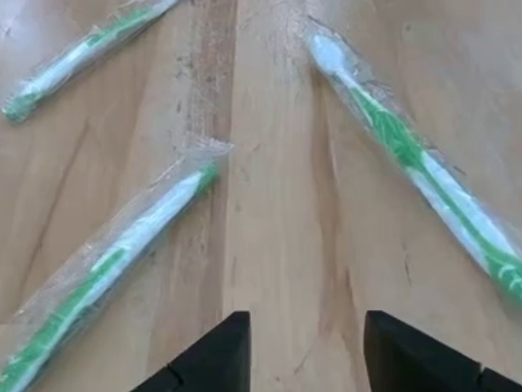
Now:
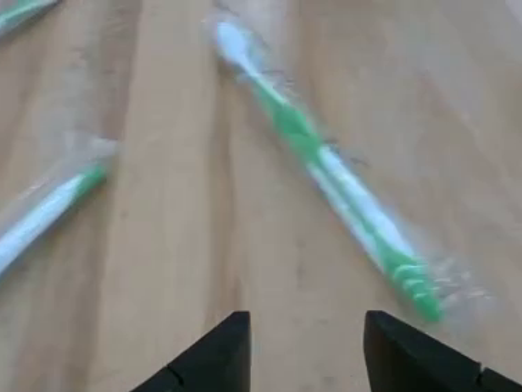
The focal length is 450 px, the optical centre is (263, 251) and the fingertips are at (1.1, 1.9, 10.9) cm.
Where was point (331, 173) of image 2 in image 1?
[432, 177]
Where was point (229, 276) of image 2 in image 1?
[339, 270]
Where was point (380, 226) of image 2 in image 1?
[481, 228]
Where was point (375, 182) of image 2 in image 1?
[472, 187]
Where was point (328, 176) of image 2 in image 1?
[429, 180]
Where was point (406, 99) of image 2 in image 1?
[495, 108]
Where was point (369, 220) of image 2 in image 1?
[470, 223]
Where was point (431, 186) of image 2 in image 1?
out of view
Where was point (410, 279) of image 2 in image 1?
[515, 279]
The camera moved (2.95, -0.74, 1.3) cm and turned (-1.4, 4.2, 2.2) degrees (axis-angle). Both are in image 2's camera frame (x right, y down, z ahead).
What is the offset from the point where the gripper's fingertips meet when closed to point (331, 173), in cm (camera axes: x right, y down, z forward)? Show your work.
Same point in image 1: (432, 177)
Lens distortion: small
With the camera's turn undone = (432, 177) rotated by (1.4, -4.2, -2.2) degrees = (393, 162)
Parallax in x = 393 − 331 = 62 px
Pixels from centre = 393 − 263 = 130 px
Depth = (focal length × move right − pixels from centre × move ahead) / parallax = (450 × 2.95 − 130 × 1.3) / 62 = (1327.5 − 169) / 62 = 1158.5 / 62 = 18.7 cm
Right of the camera = (x − centre x) × depth / focal length = (331 − 263) × 18.7 / 450 = 2.8 cm
Down from the camera = (y − centre y) × depth / focal length = (173 − 251) × 18.7 / 450 = -3.2 cm
From the fingertips = (right, down, depth) − fingertips = (2.8, -3.2, 18.7) − (1.1, 1.9, 10.9) = (1.7, -5.1, 7.8) cm
Between the fingers? no
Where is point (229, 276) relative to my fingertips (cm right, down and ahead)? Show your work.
Same point in image 1: (339, 270)
Lens distortion: small
With the camera's turn undone = (339, 270) rotated by (1.4, -4.2, -2.2) degrees = (306, 257)
Parallax in x = 306 − 229 = 77 px
Pixels from centre = 306 − 263 = 43 px
Depth = (focal length × move right − pixels from centre × move ahead) / parallax = (450 × 2.95 − 43 × 1.3) / 77 = (1327.5 − 55.9) / 77 = 1271.6 / 77 = 16.5 cm
Right of the camera = (x − centre x) × depth / focal length = (229 − 263) × 16.5 / 450 = -1.2 cm
Down from the camera = (y − centre y) × depth / focal length = (276 − 251) × 16.5 / 450 = 0.9 cm
From the fingertips = (right, down, depth) − fingertips = (-1.2, 0.9, 16.5) − (1.1, 1.9, 10.9) = (-2.3, -1.0, 5.6) cm
Between the fingers? no
